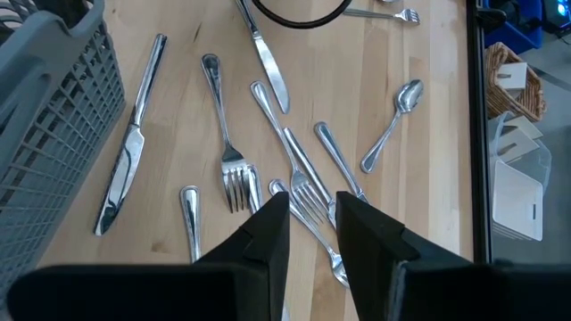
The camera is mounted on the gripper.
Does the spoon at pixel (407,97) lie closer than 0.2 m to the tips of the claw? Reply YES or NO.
NO
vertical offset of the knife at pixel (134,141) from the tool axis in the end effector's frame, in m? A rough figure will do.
Down: 0.03 m
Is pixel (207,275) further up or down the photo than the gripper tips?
Down
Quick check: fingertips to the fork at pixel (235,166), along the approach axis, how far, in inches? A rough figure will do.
8 in
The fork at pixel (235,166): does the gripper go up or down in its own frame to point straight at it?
Down
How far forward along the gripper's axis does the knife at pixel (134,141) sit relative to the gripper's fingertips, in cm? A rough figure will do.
19 cm
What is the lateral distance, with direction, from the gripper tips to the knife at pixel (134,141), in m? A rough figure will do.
Left: 0.16 m
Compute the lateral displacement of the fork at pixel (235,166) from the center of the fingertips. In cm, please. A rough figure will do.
Left: 6 cm
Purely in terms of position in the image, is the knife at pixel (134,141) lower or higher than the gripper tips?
Higher
